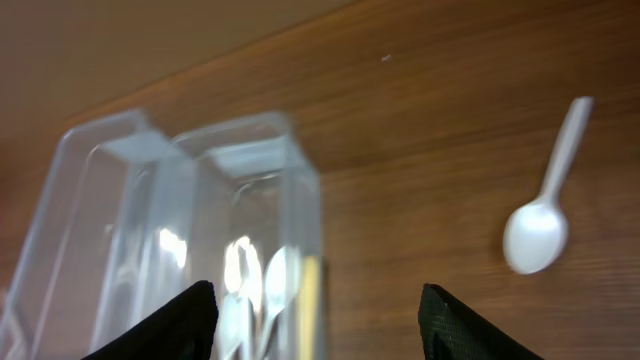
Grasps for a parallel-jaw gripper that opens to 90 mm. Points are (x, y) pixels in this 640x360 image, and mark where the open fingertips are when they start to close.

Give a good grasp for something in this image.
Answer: [[497, 212], [573, 265]]

